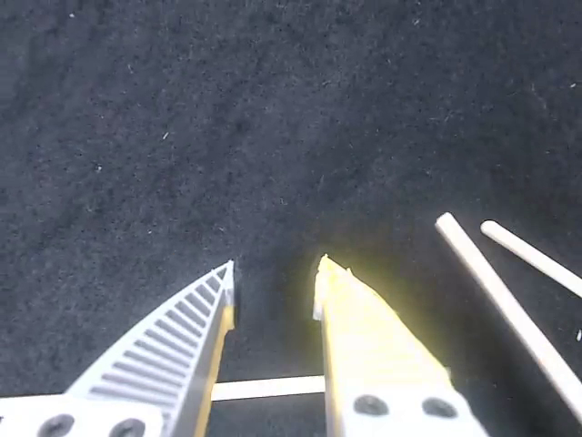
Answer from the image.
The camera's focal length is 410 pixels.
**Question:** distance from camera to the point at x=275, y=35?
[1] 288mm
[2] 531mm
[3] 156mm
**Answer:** 3

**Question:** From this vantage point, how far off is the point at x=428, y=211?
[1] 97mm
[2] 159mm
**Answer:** 2

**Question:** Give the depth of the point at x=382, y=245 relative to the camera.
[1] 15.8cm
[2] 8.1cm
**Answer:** 1

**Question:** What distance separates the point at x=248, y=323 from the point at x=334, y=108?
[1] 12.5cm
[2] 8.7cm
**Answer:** 2

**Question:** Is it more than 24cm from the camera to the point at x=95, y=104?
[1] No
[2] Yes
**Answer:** 1

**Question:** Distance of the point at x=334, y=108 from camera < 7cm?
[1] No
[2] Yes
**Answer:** 1

